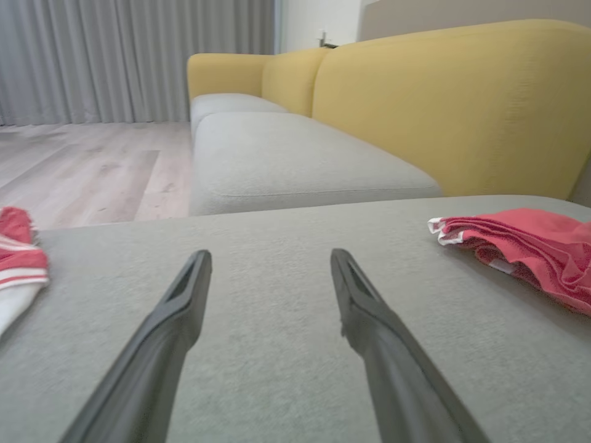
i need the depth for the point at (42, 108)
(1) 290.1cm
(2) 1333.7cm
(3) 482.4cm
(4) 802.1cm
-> (1)
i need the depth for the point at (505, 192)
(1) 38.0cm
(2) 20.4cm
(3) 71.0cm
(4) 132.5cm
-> (3)
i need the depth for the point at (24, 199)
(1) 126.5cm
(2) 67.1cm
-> (1)
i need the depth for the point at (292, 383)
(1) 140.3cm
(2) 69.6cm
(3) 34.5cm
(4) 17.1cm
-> (4)
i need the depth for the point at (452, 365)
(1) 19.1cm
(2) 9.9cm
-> (1)
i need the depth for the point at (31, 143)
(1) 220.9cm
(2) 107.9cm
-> (1)
